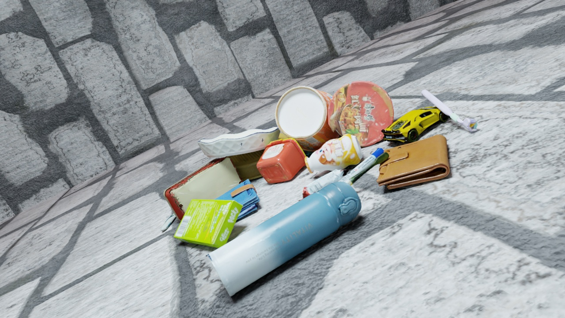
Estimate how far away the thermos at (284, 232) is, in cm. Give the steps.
Edge pixels: (218, 275), (357, 193)
Actual size across the line of sight ≈ 22.2 cm
Size in the image = √((357 − 218)² + (275 − 193)²) = 161 px
Focal length ≈ 410 px
Distance = focal length × actual size ÷ size in the image = 410 × 22.2 ÷ 161 = 56.5 cm
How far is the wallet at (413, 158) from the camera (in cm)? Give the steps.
Edge pixels: (379, 169), (448, 154)
Actual size across the line of sight ≈ 11.3 cm
Size in the image = √((448 − 379)² + (169 − 154)²) = 71 px
Distance = focal length × actual size ÷ size in the image = 410 × 11.3 ÷ 71 = 65.3 cm
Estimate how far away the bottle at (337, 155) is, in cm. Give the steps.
Edge pixels: (305, 165), (360, 146)
Actual size across the line of sight ≈ 11.3 cm
Size in the image = √((360 − 305)² + (165 − 146)²) = 58 px
Distance = focal length × actual size ÷ size in the image = 410 × 11.3 ÷ 58 = 79.9 cm
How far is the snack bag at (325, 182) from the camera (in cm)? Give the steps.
Edge pixels: (302, 192), (348, 169)
Actual size across the line of sight ≈ 9.2 cm
Size in the image = √((348 − 302)² + (192 − 169)²) = 51 px
Distance = focal length × actual size ÷ size in the image = 410 × 9.2 ÷ 51 = 74.0 cm
